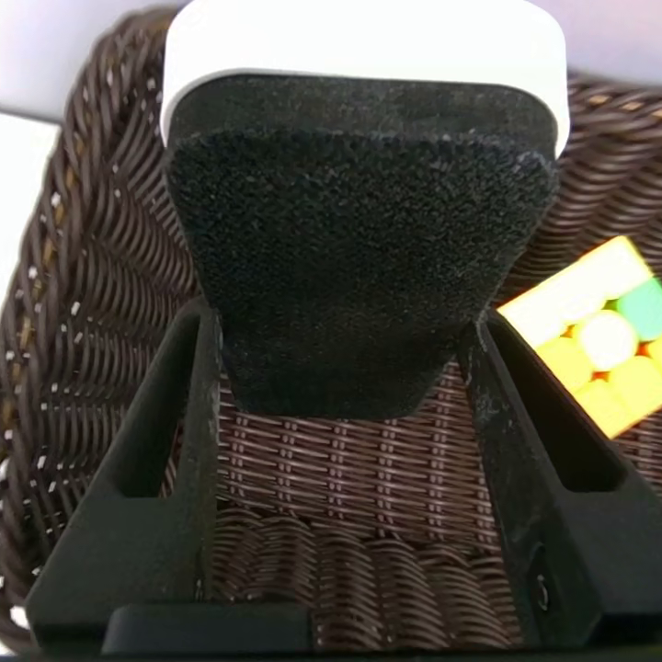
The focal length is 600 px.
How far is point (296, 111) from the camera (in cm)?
8.0
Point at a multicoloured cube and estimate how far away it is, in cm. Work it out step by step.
Position in the image: (599, 320)
Opposite edges: (562, 270), (659, 408)
Span in pixels = √((659 − 562)² + (408 − 270)²) = 169 px
Real span ≈ 5.7 cm
Distance from the camera = focal length × real span ÷ span in pixels = 600 × 5.7 ÷ 169 = 20.2 cm
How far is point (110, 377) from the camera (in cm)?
20.3
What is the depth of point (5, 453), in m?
0.164
